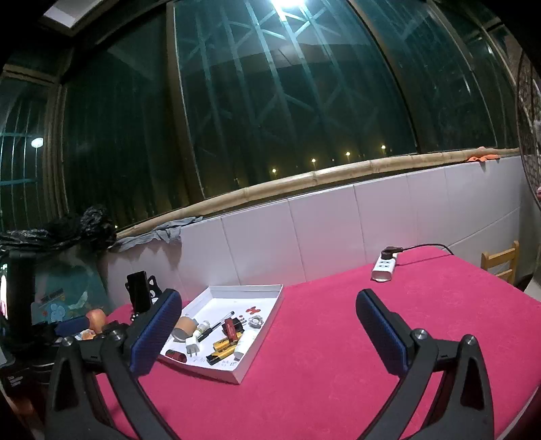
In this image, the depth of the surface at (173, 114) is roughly 616 mm.
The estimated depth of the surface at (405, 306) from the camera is 351 mm.
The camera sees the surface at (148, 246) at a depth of 609 mm.
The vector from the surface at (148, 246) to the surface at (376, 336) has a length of 695 mm.
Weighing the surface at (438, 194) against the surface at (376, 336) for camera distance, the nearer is the surface at (376, 336).
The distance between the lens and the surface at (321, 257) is 584 mm.
